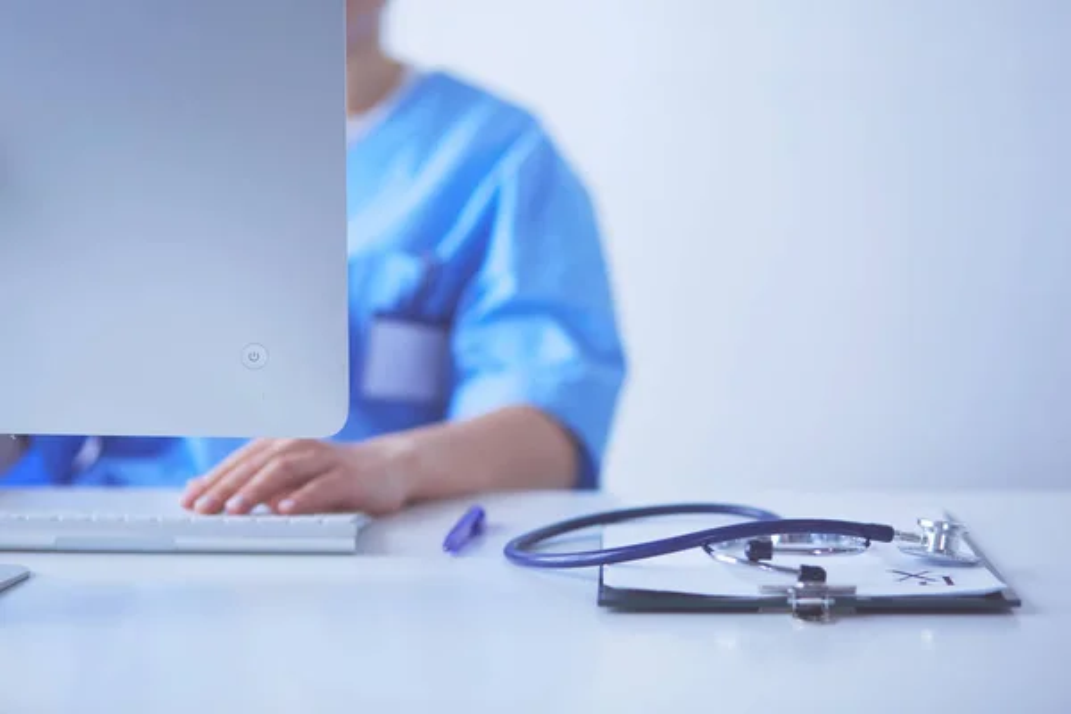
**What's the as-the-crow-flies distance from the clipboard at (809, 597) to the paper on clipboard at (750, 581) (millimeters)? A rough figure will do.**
About 44 mm.

